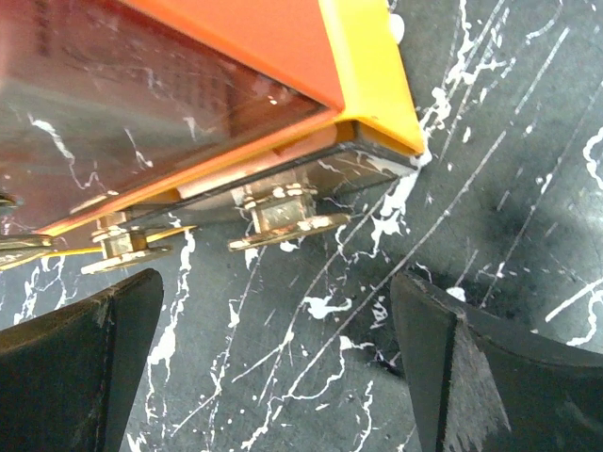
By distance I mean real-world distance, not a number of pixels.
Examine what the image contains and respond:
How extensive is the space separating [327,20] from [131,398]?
0.382 feet

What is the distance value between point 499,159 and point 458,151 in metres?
0.01

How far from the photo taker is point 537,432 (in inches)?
2.47

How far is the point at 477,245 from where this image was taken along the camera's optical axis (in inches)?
5.64

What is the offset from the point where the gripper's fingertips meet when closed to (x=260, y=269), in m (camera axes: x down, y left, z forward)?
(0.001, 0.009, 0.039)

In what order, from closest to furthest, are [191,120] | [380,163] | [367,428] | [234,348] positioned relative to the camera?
[191,120], [380,163], [367,428], [234,348]

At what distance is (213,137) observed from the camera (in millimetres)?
83

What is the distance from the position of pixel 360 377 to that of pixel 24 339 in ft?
0.41

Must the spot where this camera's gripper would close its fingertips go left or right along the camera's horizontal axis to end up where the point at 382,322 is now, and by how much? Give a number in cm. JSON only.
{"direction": "right", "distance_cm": 4.2}

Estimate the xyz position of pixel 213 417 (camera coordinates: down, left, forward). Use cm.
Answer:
(9.8, 4.5, 20.6)

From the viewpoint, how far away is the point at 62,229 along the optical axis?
0.13 m

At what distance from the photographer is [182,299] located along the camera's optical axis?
0.696 feet

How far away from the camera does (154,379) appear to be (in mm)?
225

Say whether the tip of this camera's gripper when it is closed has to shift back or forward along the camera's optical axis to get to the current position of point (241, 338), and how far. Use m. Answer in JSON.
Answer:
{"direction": "forward", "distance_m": 0.046}

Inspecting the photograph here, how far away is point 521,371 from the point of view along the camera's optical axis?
0.217ft

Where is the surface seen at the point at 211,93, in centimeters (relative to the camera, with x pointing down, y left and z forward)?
(-2.1, 1.4, 6.4)

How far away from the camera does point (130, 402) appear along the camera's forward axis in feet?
0.39

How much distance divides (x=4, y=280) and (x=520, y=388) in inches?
13.71

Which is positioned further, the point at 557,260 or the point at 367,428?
the point at 367,428

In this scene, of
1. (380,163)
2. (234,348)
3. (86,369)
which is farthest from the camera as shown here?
(234,348)

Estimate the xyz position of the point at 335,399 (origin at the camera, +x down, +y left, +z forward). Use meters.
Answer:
(0.074, -0.015, 0.172)

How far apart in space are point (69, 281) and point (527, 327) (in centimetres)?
25.6

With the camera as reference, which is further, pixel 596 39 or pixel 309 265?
pixel 309 265

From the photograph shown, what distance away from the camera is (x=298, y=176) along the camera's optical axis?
11.3cm

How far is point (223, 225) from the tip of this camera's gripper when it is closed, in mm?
58

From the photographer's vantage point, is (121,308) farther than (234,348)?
No

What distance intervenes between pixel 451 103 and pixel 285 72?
0.10 meters
